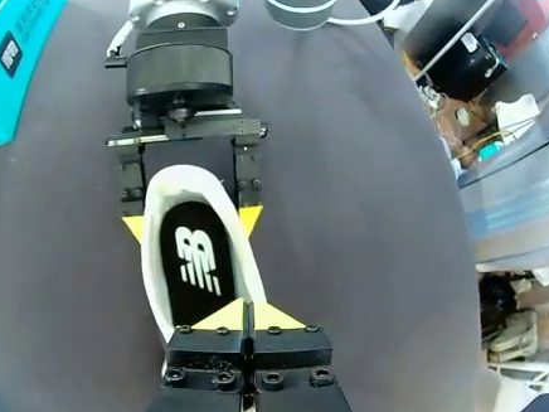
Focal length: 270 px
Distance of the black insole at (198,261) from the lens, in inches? 8.3 inches
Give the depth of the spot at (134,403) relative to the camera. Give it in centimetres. 18.8 centimetres
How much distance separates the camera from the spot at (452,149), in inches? 57.9 inches
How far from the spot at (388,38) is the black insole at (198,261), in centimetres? 218.4 centimetres
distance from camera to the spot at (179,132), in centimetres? 18.8 centimetres
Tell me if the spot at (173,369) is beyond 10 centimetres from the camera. no
